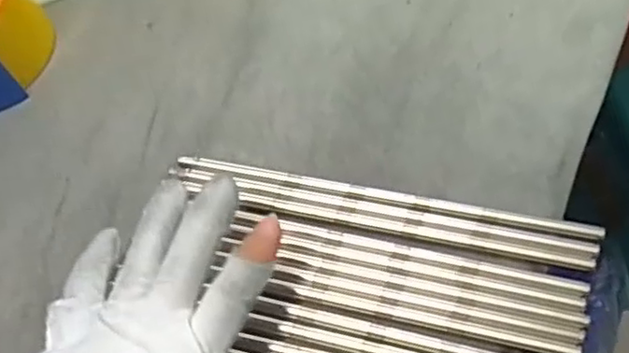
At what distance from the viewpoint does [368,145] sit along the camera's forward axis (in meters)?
0.36

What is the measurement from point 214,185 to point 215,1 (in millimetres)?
172

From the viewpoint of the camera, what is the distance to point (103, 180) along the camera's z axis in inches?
14.78

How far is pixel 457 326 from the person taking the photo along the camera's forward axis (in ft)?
0.98

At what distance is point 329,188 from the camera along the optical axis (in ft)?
1.14

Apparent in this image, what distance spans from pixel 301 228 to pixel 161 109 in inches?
4.76

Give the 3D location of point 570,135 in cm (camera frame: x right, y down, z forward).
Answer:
(14.1, -2.2, 34.7)

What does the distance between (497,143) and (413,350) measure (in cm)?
12.7

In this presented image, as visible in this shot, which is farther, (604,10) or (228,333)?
(604,10)

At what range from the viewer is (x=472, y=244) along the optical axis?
317 mm

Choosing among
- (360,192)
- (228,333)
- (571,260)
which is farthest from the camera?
(360,192)

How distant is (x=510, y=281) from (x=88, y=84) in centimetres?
27.5

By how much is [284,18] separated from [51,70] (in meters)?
0.15

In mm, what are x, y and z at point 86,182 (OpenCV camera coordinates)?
(-123, 4, 377)

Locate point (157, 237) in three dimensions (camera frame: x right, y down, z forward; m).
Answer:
(-0.068, 0.027, 0.301)

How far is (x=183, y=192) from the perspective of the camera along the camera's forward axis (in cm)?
31.2

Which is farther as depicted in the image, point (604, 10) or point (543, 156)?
point (604, 10)

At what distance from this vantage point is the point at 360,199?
13.38 inches

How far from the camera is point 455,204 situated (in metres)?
0.33

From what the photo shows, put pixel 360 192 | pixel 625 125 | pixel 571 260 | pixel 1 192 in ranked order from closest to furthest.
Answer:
pixel 571 260 < pixel 360 192 < pixel 1 192 < pixel 625 125

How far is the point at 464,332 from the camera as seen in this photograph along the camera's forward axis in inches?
11.70

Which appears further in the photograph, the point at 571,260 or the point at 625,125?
the point at 625,125

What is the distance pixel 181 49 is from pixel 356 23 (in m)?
0.11
